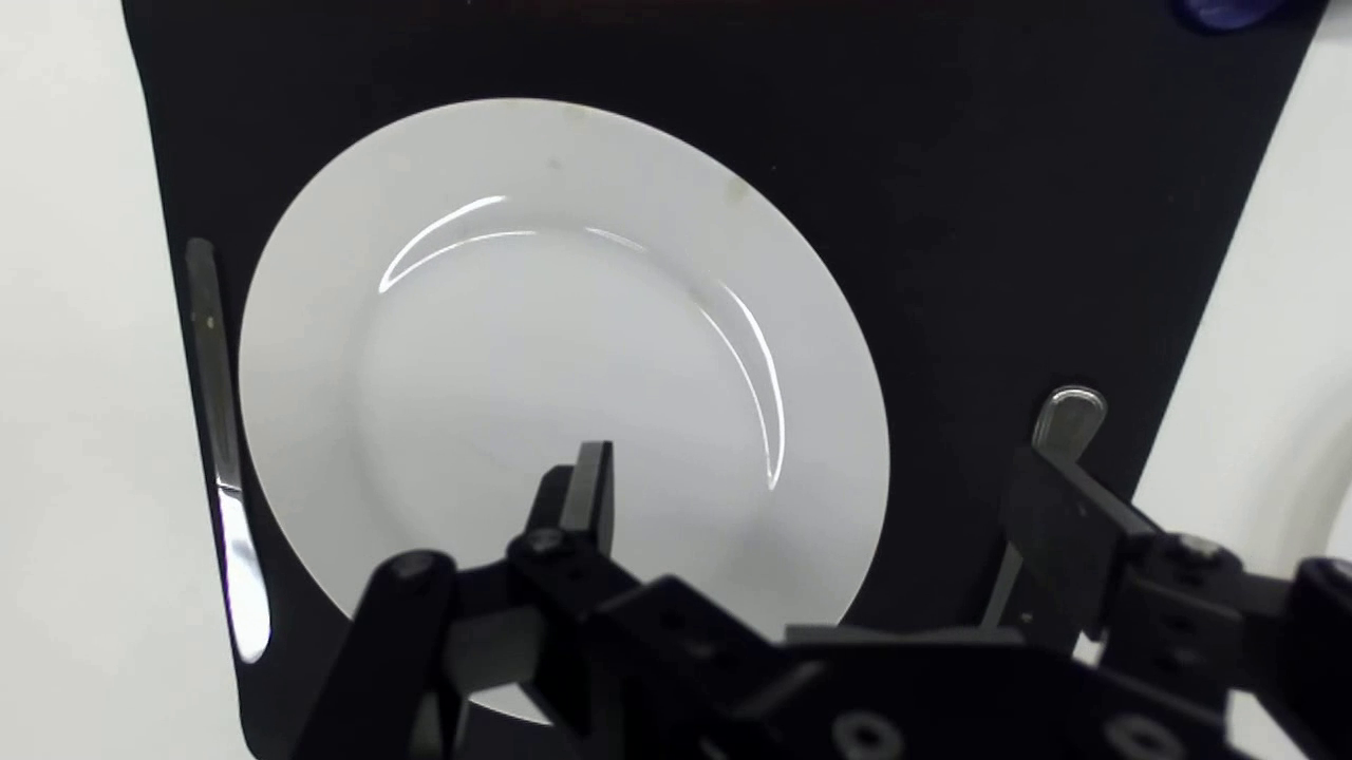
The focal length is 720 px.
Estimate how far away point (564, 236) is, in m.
0.246
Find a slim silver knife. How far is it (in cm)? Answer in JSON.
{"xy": [224, 455], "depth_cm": 32.6}
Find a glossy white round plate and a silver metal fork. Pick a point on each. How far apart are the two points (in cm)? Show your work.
Glossy white round plate: pixel (507, 371), depth ≈ 27.2 cm
Silver metal fork: pixel (1070, 422), depth ≈ 23.9 cm
Difference across the image ≈ 19.4 cm
Depth difference = 27.2 − 23.9 = 3.3 cm
Straight-line distance = √(difference across the image² + depth difference²) = √(19.4² + 3.3²) = 19.7 cm
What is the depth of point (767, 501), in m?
0.267
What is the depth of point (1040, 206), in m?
0.220
